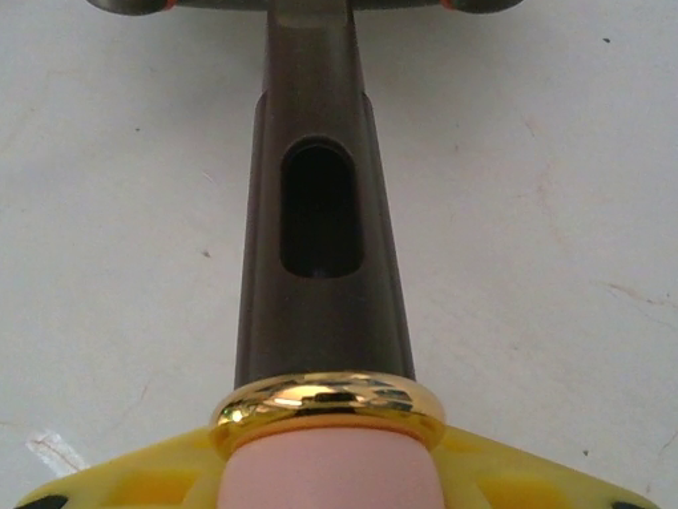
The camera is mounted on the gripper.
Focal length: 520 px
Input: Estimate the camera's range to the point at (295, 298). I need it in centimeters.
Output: 7.2 cm
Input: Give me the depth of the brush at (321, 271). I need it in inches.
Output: 3.1 in
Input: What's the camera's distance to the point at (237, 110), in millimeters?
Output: 199 mm
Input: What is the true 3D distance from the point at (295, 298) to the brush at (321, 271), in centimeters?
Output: 0.8 cm
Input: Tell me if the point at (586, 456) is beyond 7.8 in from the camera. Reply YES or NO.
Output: NO
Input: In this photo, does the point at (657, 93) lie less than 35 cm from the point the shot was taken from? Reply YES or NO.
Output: YES
